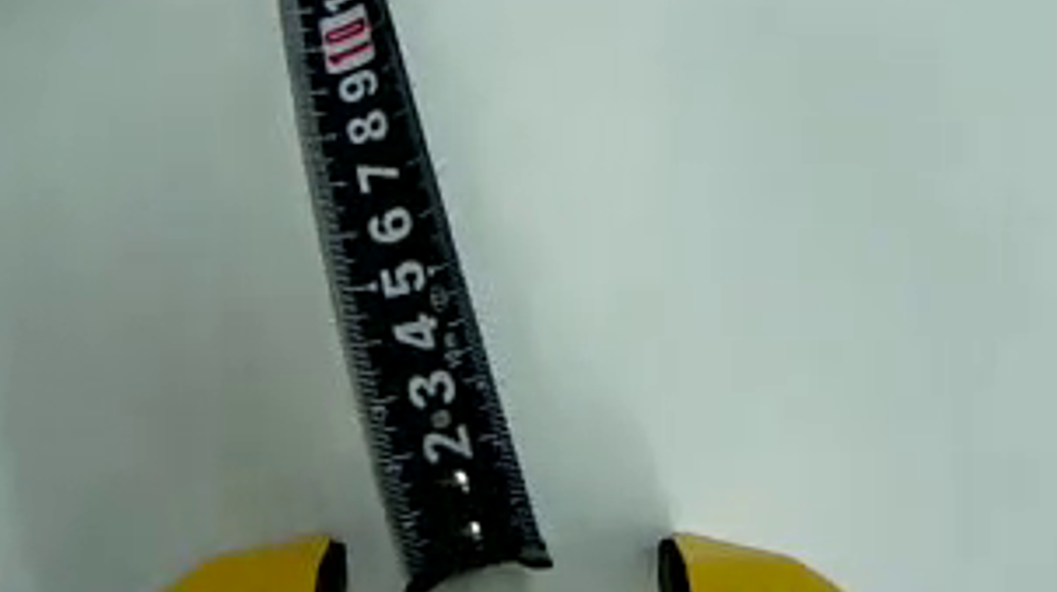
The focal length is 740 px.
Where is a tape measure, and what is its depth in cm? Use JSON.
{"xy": [432, 408], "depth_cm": 12.6}
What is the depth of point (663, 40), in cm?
16.6
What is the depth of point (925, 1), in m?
0.176
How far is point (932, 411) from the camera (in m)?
0.139
